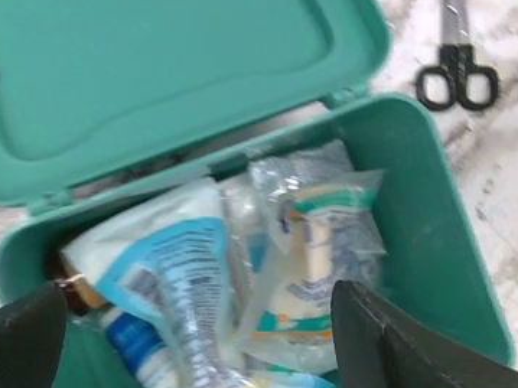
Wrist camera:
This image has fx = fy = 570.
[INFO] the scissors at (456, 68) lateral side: Right
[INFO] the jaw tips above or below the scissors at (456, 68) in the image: Below
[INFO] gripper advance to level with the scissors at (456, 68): 10 inches
